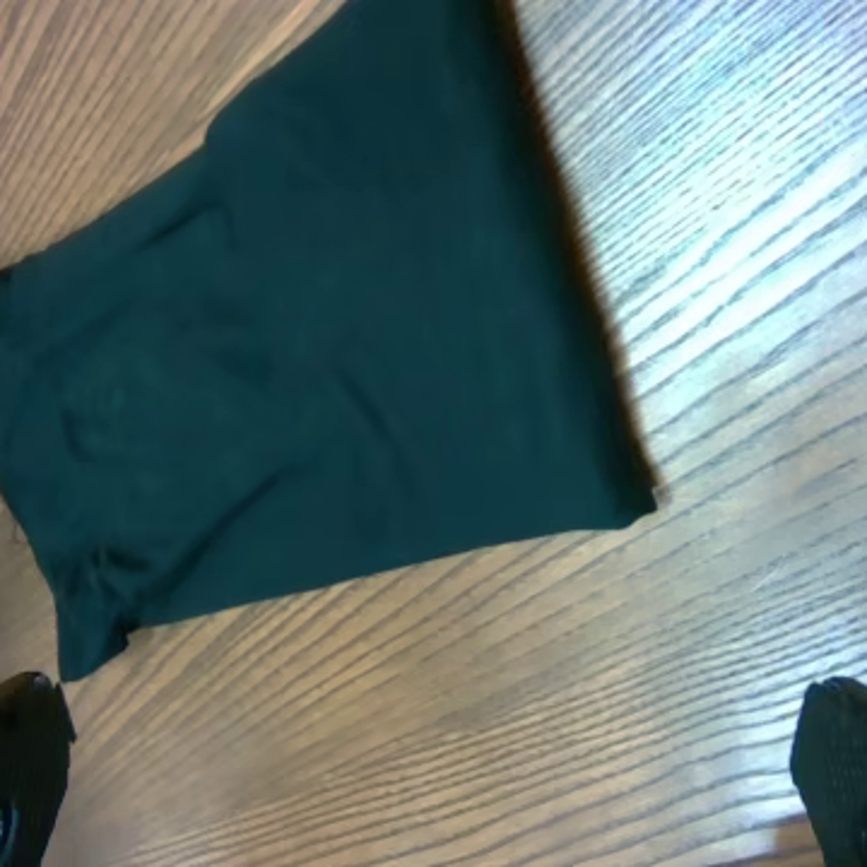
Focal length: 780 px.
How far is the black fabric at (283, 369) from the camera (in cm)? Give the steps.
True size: about 18.9 cm
Opposite edges: (208, 132), (348, 575)
Apparent size = sqrt((348 - 208)^2 + (575 - 132)^2) = 465 px
Distance = focal length * true size / apparent size = 780 * 18.9 / 465 = 31.7 cm
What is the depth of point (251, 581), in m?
0.36
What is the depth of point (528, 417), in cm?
26.8
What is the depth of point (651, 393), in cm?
26.4
